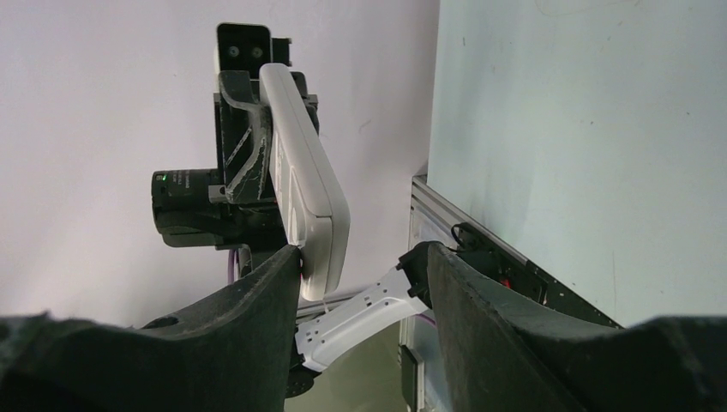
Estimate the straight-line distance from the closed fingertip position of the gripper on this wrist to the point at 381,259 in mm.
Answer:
750

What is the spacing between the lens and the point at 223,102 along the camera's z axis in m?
0.256

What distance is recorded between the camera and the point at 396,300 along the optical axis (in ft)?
1.664

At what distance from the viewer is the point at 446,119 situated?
661mm

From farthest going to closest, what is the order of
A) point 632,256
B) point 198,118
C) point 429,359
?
point 429,359 > point 198,118 > point 632,256

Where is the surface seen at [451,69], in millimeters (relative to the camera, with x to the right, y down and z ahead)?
(144, -234, 624)

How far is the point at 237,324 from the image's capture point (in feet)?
0.244

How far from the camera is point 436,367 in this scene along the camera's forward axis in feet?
2.733

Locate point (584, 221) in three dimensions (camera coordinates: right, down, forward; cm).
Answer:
(24.4, 1.5, 41.0)

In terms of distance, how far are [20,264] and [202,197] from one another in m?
0.585

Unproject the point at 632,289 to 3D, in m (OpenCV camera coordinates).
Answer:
(0.267, 0.082, 0.367)

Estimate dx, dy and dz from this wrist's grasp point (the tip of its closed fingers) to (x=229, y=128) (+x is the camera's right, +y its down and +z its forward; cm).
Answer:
(-9.3, -7.1, 10.1)

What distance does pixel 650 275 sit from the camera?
13.69 inches

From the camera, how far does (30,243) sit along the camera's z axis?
63.3cm

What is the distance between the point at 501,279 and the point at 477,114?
253 millimetres

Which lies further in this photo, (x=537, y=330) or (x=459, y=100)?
(x=459, y=100)

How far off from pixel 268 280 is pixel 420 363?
0.872 meters

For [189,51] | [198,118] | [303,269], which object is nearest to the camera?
[303,269]

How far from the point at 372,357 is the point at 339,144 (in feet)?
2.073

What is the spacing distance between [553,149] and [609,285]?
0.164 meters

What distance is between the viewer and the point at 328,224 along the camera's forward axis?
132mm

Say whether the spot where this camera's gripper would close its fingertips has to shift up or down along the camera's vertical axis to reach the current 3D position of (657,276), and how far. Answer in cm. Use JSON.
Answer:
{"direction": "down", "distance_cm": 4.8}

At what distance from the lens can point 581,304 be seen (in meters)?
0.427

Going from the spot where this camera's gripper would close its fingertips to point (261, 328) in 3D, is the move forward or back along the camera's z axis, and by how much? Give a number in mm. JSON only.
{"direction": "back", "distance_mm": 59}

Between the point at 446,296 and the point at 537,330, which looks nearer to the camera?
the point at 537,330

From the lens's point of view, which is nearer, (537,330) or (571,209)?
(537,330)

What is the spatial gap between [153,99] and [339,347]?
49.9 cm
